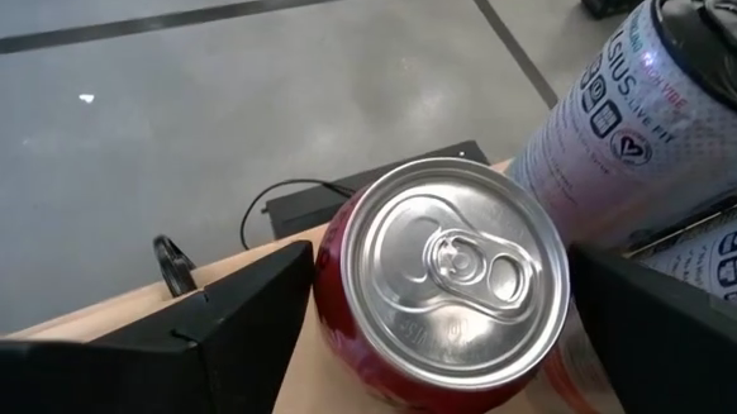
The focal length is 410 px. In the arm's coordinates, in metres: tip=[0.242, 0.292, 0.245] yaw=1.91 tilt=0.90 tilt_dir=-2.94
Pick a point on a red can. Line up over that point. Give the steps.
Red can: pixel (440, 289)
Going straight down, the gripper lands at: (445, 261)
Error right in the picture ≈ -0.006 m
Error up in the picture ≈ -0.013 m
Picture right, in the arm's axes = (cos(yaw), sin(yaw)) = (cos(1.91), sin(1.91)) = (-0.333, 0.943)
Picture up, in the arm's axes = (-sin(yaw), cos(yaw)) = (-0.943, -0.333)
Move = error right * picture right + error up * picture up = -0.006 * (-0.333, 0.943) + (-0.013) * (-0.943, -0.333) = (0.014, -0.001) m
New position = tip + move = (0.242, 0.292) + (0.014, -0.001) = (0.256, 0.291) m
Length of the move = sqrt(0.014^2 + (-0.001)^2) = 0.014 m
Lined up before moving (within 0.02 m)? 0.014 < 0.02, so yes
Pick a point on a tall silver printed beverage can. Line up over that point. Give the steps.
Tall silver printed beverage can: pixel (671, 136)
Going straight down, the gripper lands at: (445, 261)
Error right in the picture ≈ 0.049 m
Error up in the picture ≈ 0.022 m
Picture right, in the arm's axes = (cos(yaw), sin(yaw)) = (cos(1.91), sin(1.91)) = (-0.333, 0.943)
Picture up, in the arm's axes = (-sin(yaw), cos(yaw)) = (-0.943, -0.333)
Move = error right * picture right + error up * picture up = 0.049 * (-0.333, 0.943) + 0.022 * (-0.943, -0.333) = (-0.037, 0.039) m
New position = tip + move = (0.242, 0.292) + (-0.037, 0.039) = (0.205, 0.331) m
Length of the move = sqrt((-0.037)^2 + 0.039^2) = 0.054 m
Lined up before moving (within 0.02 m)? 0.054 >= 0.02, so no
